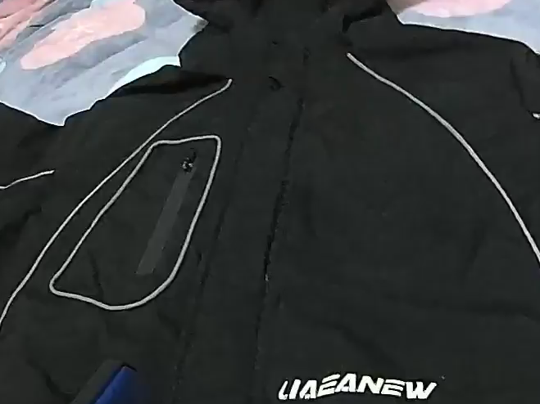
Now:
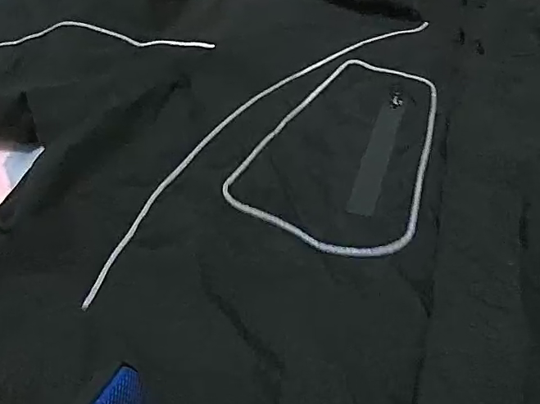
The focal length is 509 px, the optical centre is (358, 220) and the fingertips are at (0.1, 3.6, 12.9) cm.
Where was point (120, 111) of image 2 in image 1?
out of view
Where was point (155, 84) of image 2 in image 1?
[13, 217]
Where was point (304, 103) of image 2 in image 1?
[117, 194]
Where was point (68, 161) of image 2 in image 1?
out of view
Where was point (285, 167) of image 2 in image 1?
[97, 252]
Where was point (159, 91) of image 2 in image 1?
[16, 221]
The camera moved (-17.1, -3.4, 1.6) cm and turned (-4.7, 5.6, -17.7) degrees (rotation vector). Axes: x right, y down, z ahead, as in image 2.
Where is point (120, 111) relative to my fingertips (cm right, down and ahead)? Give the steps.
In image 1: out of view, so can't triangulate
Estimated depth ≈ 27.9 cm
Right of the camera ≈ -14.5 cm
Down from the camera ≈ -6.6 cm
From the fingertips = (right, down, depth) − fingertips = (-14.5, -6.6, 27.9) − (0.1, 3.6, 12.9) = (-14.6, -10.2, 15.0) cm
Would the fingertips close on that exact spot? no
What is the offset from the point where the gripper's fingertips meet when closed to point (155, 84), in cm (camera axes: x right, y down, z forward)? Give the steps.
In image 1: (13, 217)
Lens distortion: too large to triangulate
Estimated depth ≈ 30.2 cm
Right of the camera ≈ -13.2 cm
Down from the camera ≈ -8.8 cm
From the fingertips = (right, down, depth) − fingertips = (-13.2, -8.8, 30.2) − (0.1, 3.6, 12.9) = (-13.3, -12.4, 17.3) cm
Would the fingertips close on that exact spot? no
